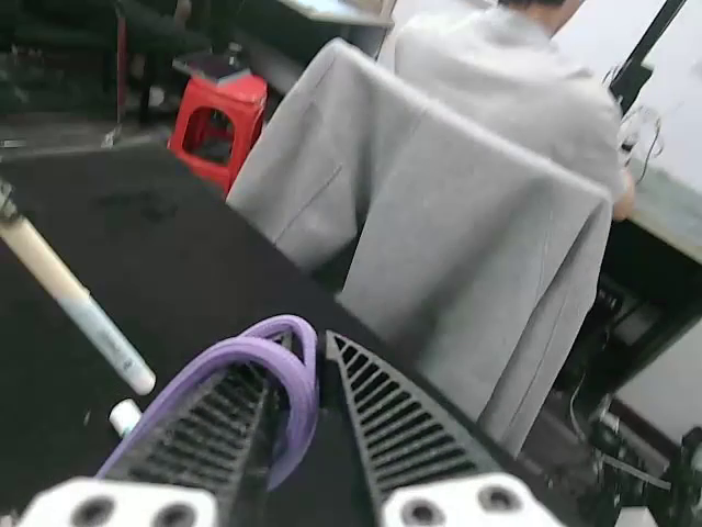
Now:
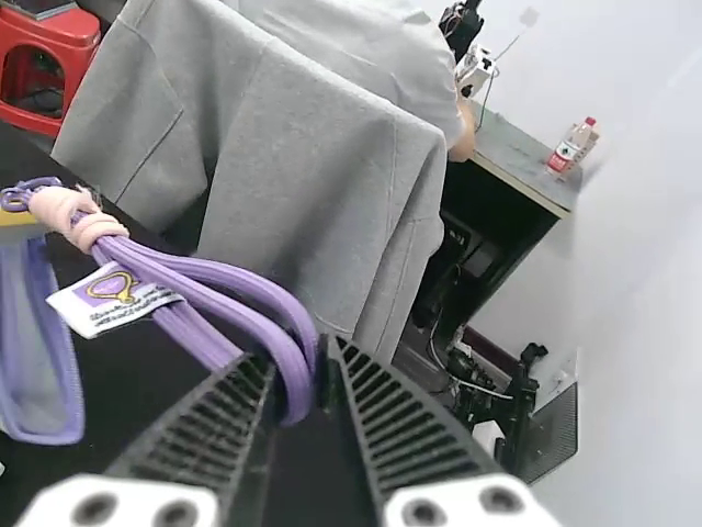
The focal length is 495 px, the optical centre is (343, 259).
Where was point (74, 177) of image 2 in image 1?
[241, 218]
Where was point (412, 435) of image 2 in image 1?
on the gripper
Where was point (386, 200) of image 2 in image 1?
[539, 259]
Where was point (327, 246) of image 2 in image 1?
[470, 301]
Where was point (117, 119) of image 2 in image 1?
[285, 173]
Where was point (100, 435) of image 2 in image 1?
hidden
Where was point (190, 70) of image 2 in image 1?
[352, 131]
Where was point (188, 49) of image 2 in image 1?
[352, 112]
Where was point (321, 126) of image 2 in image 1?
[475, 183]
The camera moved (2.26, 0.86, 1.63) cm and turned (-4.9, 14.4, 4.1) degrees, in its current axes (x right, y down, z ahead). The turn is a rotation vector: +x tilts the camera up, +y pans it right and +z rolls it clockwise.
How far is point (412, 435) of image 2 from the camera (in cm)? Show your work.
Match in image 1: it moves with the camera, so can't triangulate
Estimated depth ~ 9.5 cm
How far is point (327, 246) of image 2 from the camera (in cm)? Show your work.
Match in image 1: (470, 301)
Lens distortion: small
Without the rotation = (470, 301) rotated by (4.9, -14.4, -4.1) degrees = (344, 253)
Disparity in x = 344 - 327 = 17 px
Pixels from centre = 344 - 343 = 1 px
Depth = (focal length * move right - pixels from centre * move ahead) / disparity = (495 * 2.26 - 1 * 1.63) / 17 = (1118.7 - 1.63) / 17 = 1117.07 / 17 = 65.7 cm
